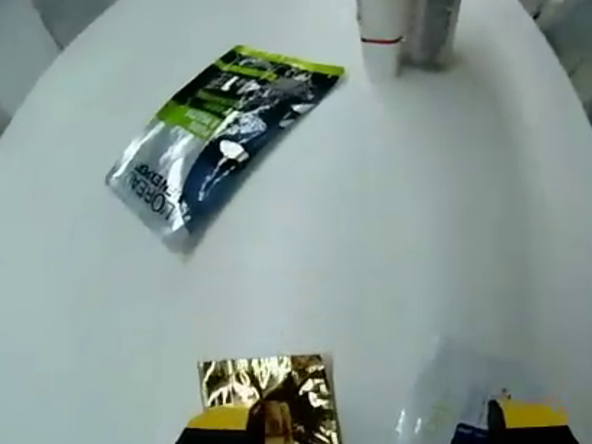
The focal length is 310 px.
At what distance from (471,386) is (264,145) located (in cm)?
16.7

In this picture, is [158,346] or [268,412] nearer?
[268,412]

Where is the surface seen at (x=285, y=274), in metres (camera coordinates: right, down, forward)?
(-0.005, 0.024, 0.142)

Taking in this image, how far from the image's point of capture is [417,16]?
149 millimetres

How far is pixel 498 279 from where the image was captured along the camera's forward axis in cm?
11.7

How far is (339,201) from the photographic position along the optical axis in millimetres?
152

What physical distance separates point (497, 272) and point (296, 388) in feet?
0.349

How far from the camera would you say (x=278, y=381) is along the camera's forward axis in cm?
12.1

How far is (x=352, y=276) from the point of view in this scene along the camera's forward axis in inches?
5.27

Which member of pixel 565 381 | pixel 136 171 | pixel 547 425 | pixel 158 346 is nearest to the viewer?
pixel 547 425

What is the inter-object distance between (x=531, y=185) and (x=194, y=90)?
0.248m

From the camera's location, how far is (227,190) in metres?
0.171

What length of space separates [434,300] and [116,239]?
19.3 centimetres

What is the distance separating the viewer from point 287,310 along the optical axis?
134 millimetres

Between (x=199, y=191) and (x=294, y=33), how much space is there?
0.171 metres

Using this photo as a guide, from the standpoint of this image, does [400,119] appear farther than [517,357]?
Yes

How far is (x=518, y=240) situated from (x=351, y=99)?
0.427 ft

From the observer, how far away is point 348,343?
0.121 m

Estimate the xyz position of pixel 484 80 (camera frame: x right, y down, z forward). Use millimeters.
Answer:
(126, -111, 176)

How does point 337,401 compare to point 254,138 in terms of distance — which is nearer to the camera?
point 337,401

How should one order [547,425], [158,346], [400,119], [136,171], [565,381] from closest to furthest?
1. [547,425]
2. [565,381]
3. [158,346]
4. [400,119]
5. [136,171]

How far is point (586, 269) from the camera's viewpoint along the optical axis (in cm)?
10.5

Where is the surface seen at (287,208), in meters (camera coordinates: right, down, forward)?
(-0.004, -0.007, 0.157)
